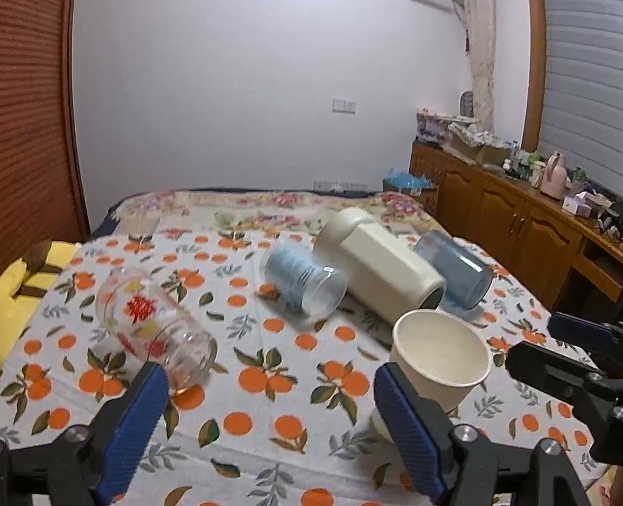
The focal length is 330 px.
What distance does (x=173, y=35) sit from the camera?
157.8 centimetres

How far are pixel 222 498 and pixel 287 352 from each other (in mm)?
144

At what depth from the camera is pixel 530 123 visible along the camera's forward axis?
63.45 inches

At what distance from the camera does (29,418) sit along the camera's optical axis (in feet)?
0.507

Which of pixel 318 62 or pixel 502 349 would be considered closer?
pixel 502 349

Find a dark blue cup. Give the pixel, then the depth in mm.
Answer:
[456, 268], 363 mm

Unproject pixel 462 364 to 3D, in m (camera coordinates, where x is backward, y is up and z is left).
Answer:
(-0.198, -0.074, -0.106)

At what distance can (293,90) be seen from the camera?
196.6 centimetres

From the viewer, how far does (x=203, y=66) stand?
173.6cm

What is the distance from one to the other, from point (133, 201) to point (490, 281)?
134.4 cm

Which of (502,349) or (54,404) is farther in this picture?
(502,349)

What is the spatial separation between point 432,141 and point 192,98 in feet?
5.419

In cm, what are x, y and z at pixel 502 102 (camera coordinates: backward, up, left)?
(-182.0, 107.1, -136.4)

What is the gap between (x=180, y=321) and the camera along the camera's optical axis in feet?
0.723

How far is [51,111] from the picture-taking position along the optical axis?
0.761 m

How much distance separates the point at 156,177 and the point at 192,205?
995 mm

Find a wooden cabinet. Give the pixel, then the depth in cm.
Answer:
(514, 226), 143.9 cm

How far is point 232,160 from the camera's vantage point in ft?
6.857

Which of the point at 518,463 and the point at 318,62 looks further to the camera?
the point at 318,62

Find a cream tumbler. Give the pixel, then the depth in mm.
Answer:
[387, 260], 311 mm

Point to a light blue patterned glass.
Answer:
[305, 279]
